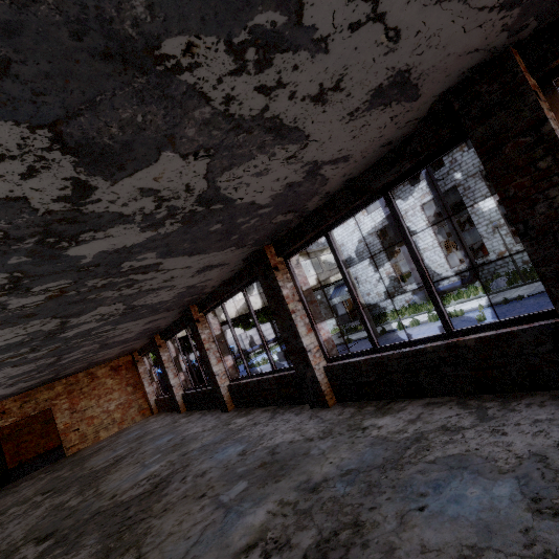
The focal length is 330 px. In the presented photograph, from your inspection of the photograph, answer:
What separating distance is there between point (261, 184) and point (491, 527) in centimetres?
344

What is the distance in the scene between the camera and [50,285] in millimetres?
4187

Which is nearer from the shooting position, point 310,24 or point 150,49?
point 150,49

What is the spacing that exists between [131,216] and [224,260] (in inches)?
120

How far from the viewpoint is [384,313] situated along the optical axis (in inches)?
1075

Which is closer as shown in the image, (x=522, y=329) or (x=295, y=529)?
(x=295, y=529)

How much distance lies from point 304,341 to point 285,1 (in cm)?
519

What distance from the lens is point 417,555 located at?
2.17 meters

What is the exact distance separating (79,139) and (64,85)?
42 centimetres

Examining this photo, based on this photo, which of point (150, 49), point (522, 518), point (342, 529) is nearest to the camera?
point (150, 49)

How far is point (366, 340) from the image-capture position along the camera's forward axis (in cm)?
1971

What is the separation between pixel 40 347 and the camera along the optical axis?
7.37 m

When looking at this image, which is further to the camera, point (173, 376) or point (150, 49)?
point (173, 376)

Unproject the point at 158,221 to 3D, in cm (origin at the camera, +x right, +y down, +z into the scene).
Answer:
(-125, -61, 359)

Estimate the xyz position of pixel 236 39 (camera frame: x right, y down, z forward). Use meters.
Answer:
(-0.22, -1.27, 1.77)

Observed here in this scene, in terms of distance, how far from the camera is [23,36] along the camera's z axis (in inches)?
55.6

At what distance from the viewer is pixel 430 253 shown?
24.2m

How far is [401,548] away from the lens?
229 centimetres

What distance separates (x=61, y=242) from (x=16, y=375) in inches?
347

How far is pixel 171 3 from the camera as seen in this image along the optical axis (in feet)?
4.85

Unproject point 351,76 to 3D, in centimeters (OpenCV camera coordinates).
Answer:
(54, -149, 241)

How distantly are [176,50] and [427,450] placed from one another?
3849mm

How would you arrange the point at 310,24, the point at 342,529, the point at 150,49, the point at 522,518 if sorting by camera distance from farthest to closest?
the point at 342,529 → the point at 522,518 → the point at 310,24 → the point at 150,49
